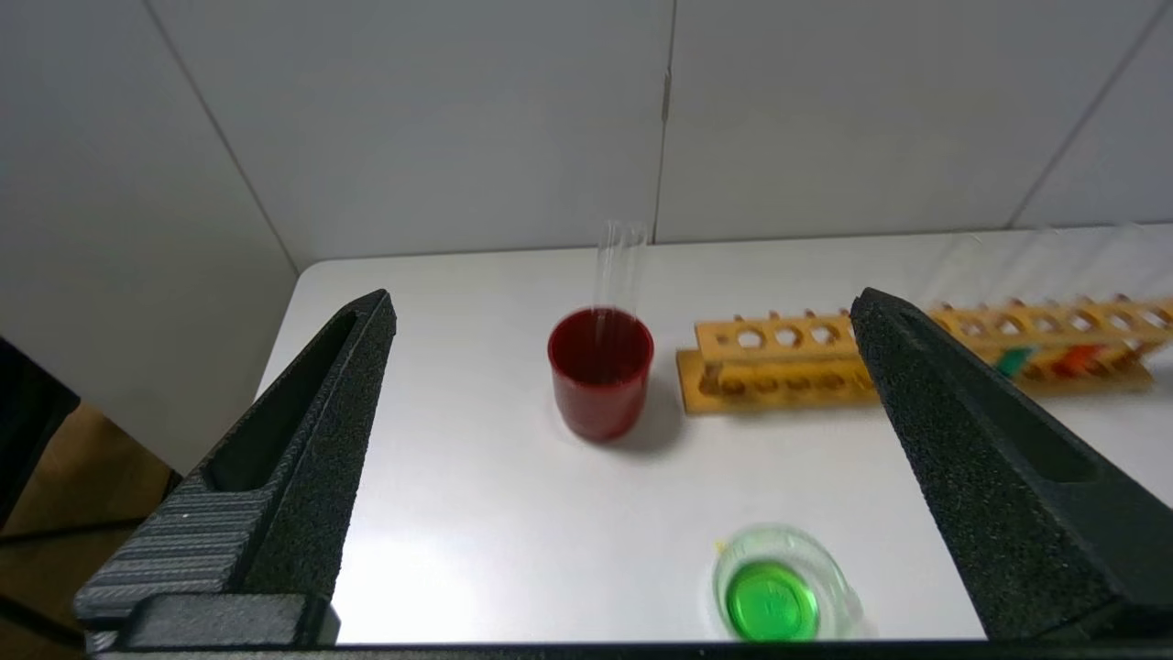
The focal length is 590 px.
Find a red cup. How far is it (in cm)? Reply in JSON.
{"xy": [600, 354], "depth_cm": 51.4}
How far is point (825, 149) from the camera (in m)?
0.574
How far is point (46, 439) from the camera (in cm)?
93.2
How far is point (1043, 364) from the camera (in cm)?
52.7
